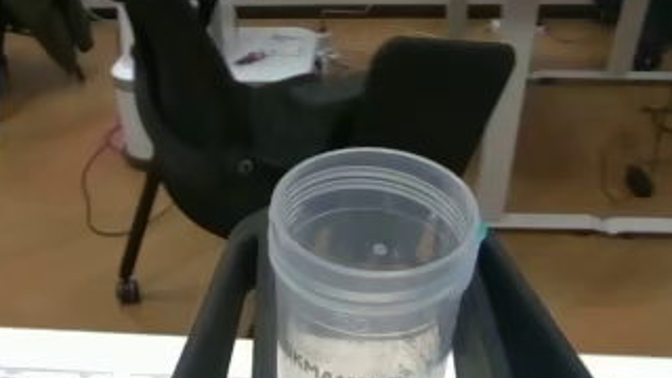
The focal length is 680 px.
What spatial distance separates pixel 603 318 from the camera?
148.3 cm

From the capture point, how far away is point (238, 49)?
2.05 meters

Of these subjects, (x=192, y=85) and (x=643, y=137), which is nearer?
(x=192, y=85)

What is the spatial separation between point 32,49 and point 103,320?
1783mm

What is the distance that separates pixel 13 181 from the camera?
196.7cm

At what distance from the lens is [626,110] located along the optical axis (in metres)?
2.33

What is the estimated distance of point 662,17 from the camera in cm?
266.9

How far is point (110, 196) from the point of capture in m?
1.90

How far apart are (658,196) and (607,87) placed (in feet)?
2.28

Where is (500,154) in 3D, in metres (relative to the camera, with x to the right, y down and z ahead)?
(0.383, -0.077, 1.625)

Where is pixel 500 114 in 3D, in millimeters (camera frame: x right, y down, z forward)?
(365, -162, 1555)

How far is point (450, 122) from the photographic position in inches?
36.95

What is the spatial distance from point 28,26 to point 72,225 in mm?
912

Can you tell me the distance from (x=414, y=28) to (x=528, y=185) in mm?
1325

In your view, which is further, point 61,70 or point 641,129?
point 61,70

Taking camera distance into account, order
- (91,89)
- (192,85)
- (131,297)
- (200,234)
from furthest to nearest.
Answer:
(91,89), (200,234), (131,297), (192,85)

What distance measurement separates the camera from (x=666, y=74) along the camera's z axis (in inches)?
100.39
